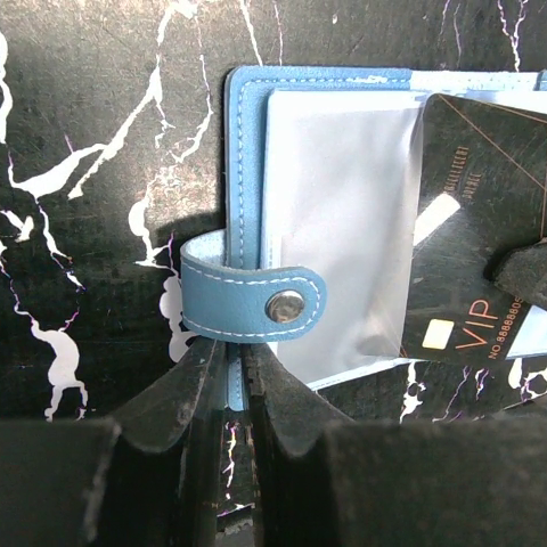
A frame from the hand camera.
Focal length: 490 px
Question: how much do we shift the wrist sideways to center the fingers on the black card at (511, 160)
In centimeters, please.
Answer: Right by 8.2 cm.

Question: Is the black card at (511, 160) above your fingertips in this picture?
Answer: Yes.

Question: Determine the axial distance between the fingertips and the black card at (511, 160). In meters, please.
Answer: About 0.035 m.

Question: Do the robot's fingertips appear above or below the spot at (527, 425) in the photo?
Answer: Above.

